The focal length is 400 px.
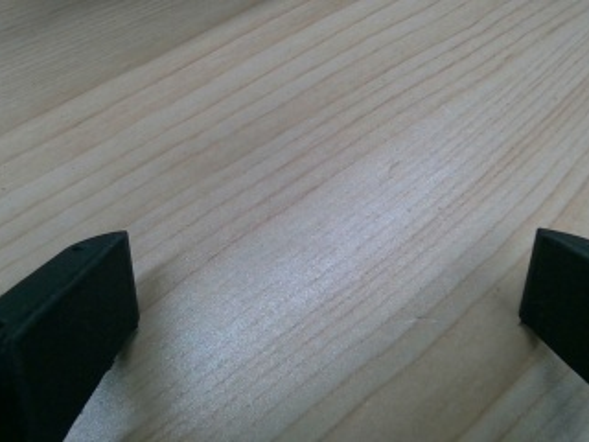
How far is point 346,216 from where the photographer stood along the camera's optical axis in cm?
13.4

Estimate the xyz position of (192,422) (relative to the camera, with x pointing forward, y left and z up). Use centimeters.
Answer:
(10.5, 2.7, -5.3)

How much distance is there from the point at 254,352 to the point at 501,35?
16.9cm

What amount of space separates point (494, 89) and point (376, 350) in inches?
4.58

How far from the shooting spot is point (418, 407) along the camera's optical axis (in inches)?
4.19

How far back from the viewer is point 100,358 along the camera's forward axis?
0.253 feet

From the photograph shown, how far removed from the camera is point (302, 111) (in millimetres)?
156

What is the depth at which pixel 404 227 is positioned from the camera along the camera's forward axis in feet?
0.433

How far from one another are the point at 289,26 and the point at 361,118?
62 mm

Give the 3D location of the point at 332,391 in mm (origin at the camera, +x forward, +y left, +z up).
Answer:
(108, -10, -46)

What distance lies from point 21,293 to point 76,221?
0.075 m

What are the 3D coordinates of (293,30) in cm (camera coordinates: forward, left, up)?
(17.9, 0.0, 8.5)

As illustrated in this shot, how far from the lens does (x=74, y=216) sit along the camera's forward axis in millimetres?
134

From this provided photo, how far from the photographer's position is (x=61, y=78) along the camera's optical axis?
16.6 cm

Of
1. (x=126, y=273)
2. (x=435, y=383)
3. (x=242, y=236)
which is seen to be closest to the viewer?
(x=126, y=273)

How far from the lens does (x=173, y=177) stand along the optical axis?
14.1 cm

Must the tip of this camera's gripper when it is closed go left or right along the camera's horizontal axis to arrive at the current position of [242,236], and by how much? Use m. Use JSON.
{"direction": "left", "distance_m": 0.024}

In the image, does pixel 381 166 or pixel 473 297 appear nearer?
pixel 473 297

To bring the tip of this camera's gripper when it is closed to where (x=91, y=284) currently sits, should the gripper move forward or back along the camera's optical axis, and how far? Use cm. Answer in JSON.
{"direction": "back", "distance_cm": 4.0}

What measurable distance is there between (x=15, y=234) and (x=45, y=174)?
2.5 centimetres

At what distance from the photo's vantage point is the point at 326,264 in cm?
12.6

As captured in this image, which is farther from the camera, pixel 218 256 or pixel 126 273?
pixel 218 256

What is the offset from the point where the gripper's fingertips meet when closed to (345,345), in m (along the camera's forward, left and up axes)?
(0.001, -0.007, -0.028)

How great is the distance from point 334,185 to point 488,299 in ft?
0.198

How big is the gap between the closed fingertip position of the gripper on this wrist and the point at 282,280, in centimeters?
1.8

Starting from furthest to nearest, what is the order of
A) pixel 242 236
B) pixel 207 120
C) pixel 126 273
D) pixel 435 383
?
pixel 207 120 → pixel 242 236 → pixel 435 383 → pixel 126 273

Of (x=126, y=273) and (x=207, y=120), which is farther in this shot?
(x=207, y=120)
